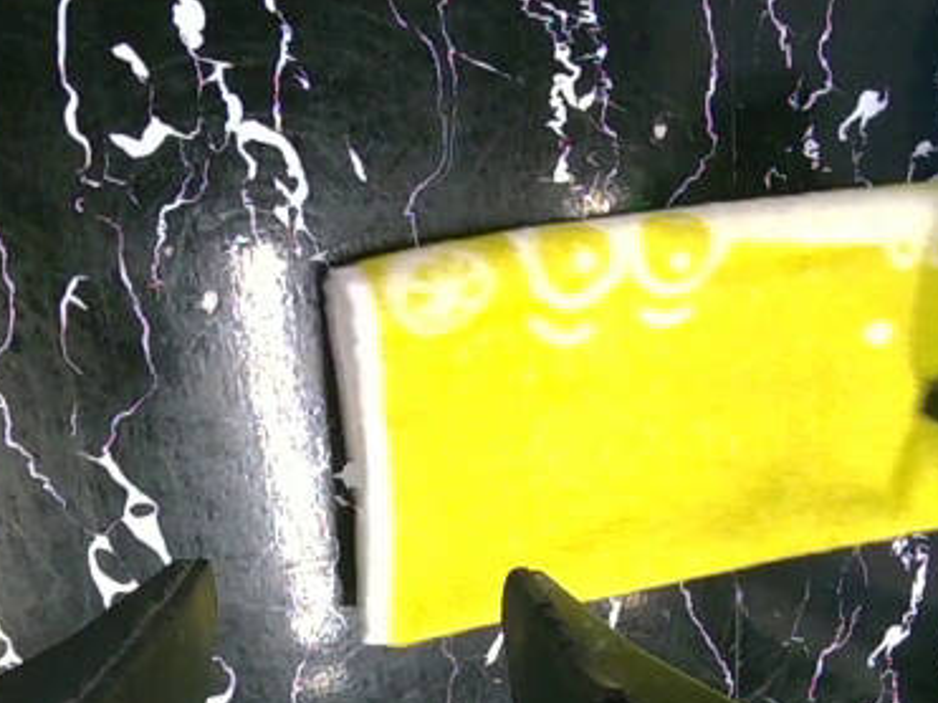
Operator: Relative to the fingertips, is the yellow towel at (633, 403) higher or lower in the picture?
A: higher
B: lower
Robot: A
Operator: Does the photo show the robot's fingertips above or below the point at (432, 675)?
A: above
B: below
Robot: A
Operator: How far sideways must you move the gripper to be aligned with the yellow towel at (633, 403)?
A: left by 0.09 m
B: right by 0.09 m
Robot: B
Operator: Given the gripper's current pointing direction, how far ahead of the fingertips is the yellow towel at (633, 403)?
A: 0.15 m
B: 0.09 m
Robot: A
